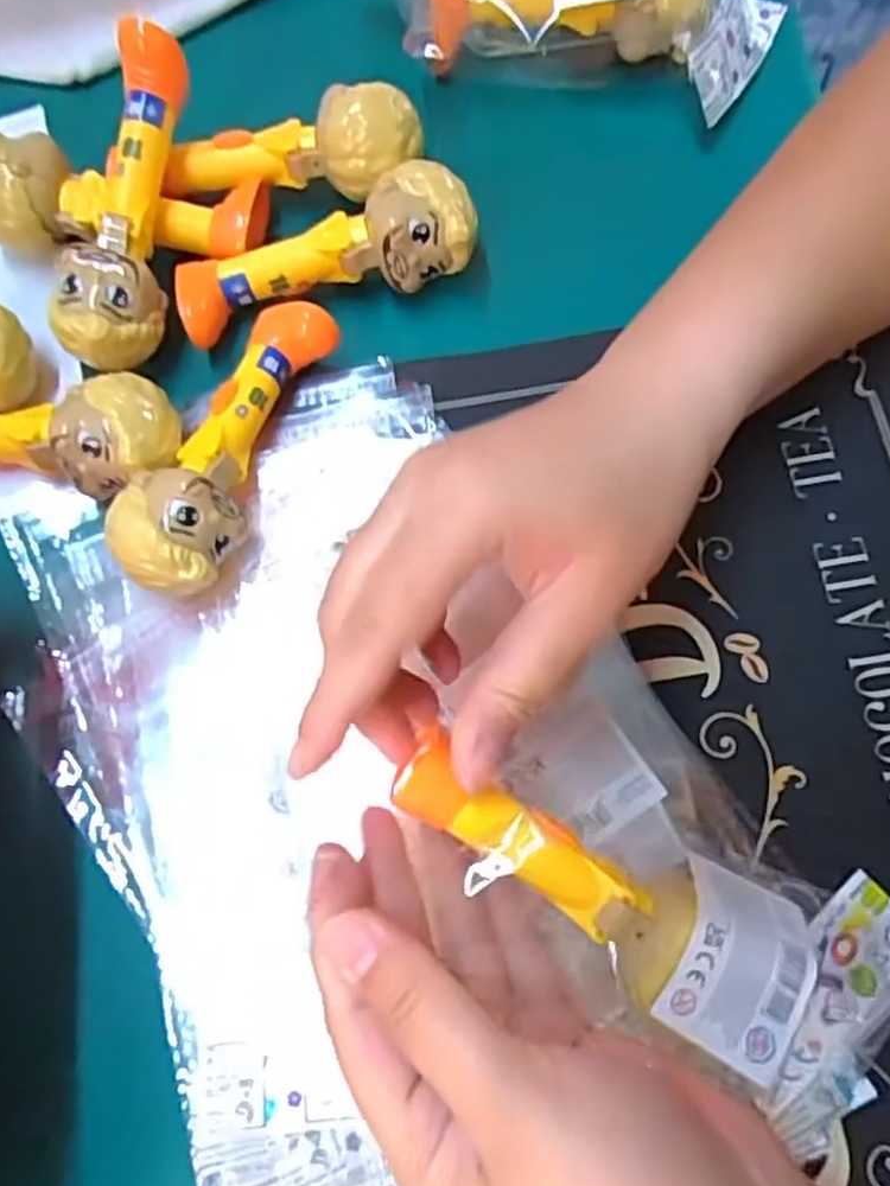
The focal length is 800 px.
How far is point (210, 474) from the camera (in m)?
0.281
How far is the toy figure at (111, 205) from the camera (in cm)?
31.0
